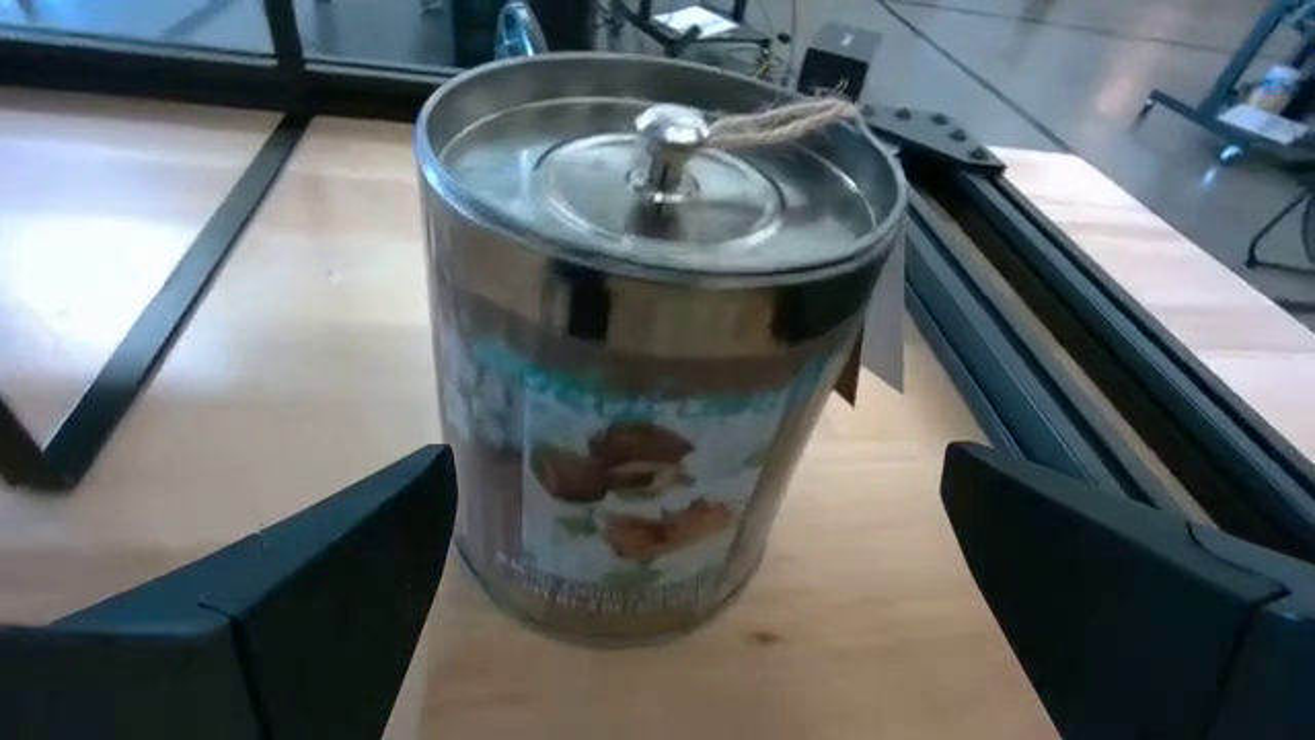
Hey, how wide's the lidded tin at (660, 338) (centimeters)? 6.8 cm
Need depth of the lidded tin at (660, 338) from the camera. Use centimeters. 8.5 cm
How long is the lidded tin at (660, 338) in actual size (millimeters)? 111 mm
